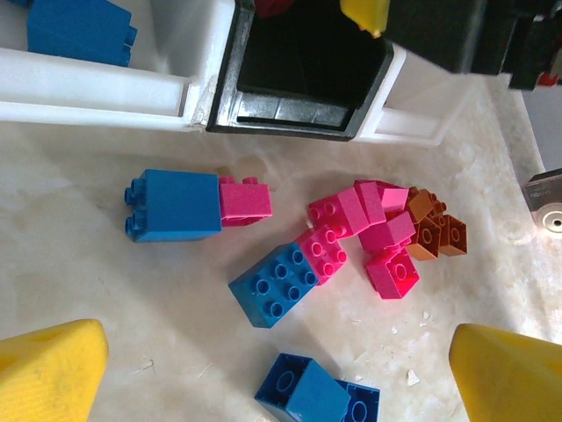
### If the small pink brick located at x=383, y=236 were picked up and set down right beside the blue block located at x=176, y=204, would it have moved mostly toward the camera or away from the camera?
toward the camera

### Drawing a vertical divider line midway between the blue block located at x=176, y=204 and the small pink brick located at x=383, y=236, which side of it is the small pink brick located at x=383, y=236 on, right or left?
right

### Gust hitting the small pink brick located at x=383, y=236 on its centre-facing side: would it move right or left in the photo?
right

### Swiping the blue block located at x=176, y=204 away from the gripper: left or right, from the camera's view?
left

